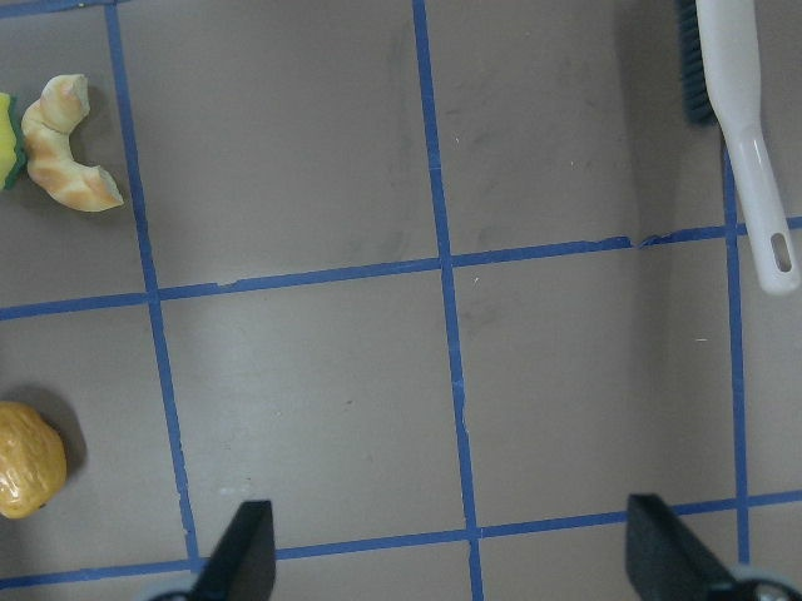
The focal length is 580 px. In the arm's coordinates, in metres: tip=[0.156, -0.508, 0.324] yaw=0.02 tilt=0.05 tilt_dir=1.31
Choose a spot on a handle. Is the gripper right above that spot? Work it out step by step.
Handle: at (767, 226)
Where the gripper would land: (415, 350)
Offset right in the picture ~ 0.245 m
Offset up in the picture ~ 0.093 m
Picture right, in the arm's axes = (cos(yaw), sin(yaw)) = (cos(0.02), sin(0.02)) = (1.000, 0.020)
Picture up, in the arm's axes = (-sin(yaw), cos(yaw)) = (-0.020, 1.000)
Move = offset right * picture right + offset up * picture up = 0.245 * (1.000, 0.020) + 0.093 * (-0.020, 1.000) = (0.243, 0.098) m
Goal = tip + move = (0.156, -0.508) + (0.243, 0.098) = (0.399, -0.410) m
Distance to move = sqrt(0.243**2 + 0.098**2) = 0.262 m
Lined up (within 0.02 m)? 0.262 >= 0.02, so no
